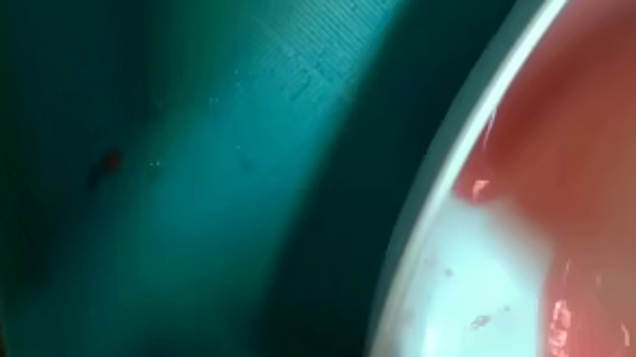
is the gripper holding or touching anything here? Can't tell, no gripper fingers are visible in this shot.
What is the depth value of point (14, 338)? 8.8 centimetres
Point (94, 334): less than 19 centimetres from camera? yes
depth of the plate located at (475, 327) 9.3 centimetres
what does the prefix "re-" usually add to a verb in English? It usually means doing the action again, as in "rewrite".
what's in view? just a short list white-rimmed dish, glossy red stuff, teal surface, small dark red speck
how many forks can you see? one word Zero
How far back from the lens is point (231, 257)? 8.7 centimetres
